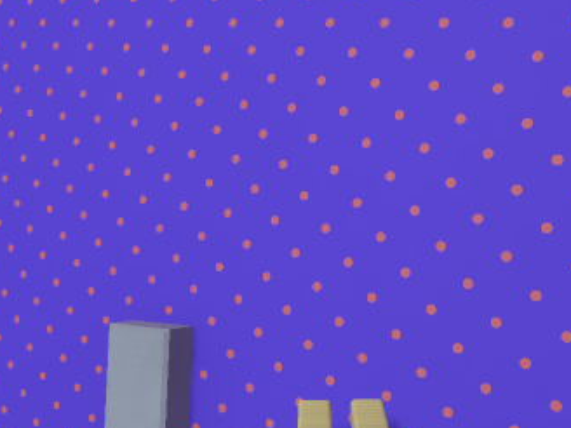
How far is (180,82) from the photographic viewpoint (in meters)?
0.222

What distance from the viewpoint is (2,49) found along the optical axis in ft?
0.872

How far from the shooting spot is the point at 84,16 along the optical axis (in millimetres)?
246

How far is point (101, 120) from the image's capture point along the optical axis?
23.8 cm

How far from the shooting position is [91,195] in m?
0.238

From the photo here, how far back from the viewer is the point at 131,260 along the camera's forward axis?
0.227 metres

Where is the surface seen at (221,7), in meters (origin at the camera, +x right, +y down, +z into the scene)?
(-0.021, -0.068, 0.216)

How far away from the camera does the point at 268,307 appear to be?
200 mm

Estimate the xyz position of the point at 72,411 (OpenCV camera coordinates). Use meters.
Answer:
(-0.077, 0.071, 0.235)

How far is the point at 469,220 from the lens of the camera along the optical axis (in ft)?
0.566

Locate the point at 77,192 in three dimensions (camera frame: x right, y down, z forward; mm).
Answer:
(-76, -8, 241)

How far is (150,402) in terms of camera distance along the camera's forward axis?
0.200m

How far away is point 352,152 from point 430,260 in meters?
0.039
